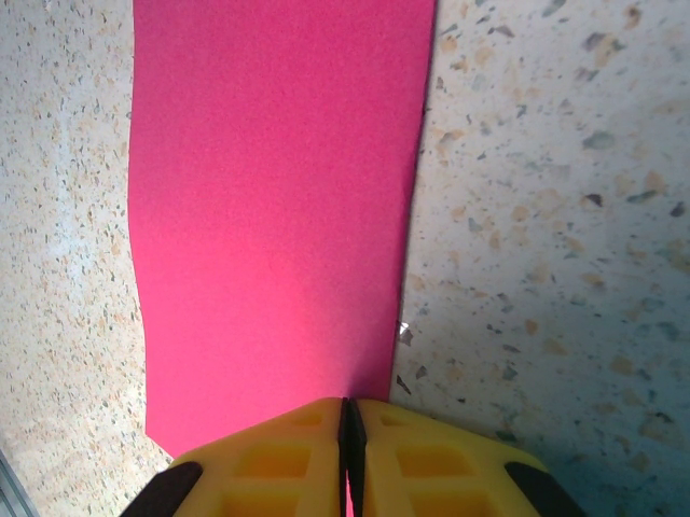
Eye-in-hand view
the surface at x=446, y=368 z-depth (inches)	3.1
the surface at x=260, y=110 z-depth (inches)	3.8
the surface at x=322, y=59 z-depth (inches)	3.3
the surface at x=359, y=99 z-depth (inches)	3.1
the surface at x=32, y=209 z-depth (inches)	7.4
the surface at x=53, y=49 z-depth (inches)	6.1
